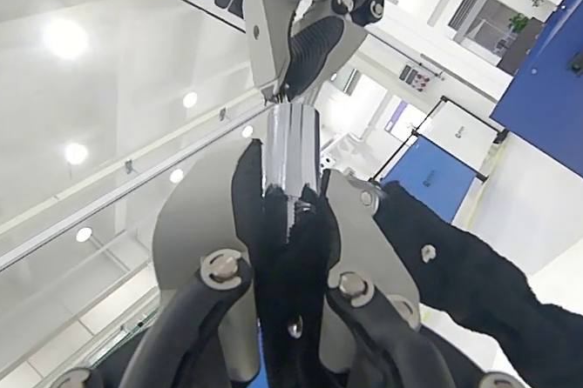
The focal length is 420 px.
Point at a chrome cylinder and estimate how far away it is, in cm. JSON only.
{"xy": [291, 149], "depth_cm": 12.7}
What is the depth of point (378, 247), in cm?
10.3
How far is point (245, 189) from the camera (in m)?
0.114
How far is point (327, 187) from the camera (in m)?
0.124
